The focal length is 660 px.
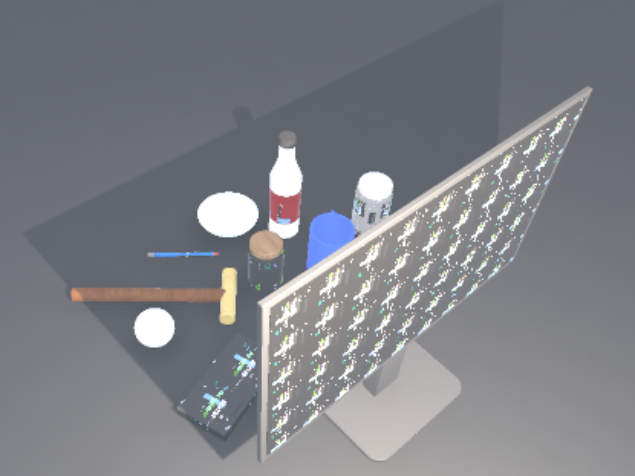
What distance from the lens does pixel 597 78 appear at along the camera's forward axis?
1.798 meters

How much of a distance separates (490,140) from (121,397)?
102.1 centimetres

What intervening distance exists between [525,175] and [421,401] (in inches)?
16.30

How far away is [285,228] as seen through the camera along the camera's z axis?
130.7 centimetres

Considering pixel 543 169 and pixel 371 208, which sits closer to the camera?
pixel 543 169

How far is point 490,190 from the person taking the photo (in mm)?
846

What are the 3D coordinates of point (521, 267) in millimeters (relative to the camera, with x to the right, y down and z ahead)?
(407, 58, 1321)

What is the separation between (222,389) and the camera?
106.3cm

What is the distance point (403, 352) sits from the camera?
1047 millimetres

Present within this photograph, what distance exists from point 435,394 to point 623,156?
2.775ft

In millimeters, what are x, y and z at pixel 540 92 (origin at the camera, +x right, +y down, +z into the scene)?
(575, -372, 1736)

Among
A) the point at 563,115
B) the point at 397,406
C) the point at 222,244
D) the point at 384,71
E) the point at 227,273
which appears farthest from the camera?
the point at 384,71

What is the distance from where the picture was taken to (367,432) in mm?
1042

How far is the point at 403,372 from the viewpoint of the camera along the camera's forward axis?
112.3cm

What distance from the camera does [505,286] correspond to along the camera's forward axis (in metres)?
1.283

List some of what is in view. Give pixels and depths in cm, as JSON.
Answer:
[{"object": "hammer", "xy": [169, 294], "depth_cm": 118.4}, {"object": "jar", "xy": [371, 201], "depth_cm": 126.3}, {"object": "monitor", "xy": [398, 299], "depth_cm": 85.0}]

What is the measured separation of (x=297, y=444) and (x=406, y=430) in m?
0.176

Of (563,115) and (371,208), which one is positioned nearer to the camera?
(563,115)
